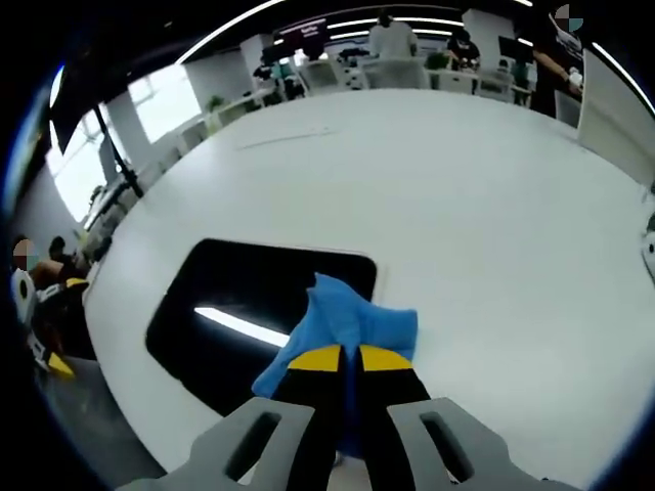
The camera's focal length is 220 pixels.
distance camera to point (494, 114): 17.3 inches.
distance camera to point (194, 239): 9.9 inches.
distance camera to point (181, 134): 118.3 inches.
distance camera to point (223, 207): 11.3 inches.
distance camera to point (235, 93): 161.0 inches.
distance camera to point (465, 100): 21.5 inches.
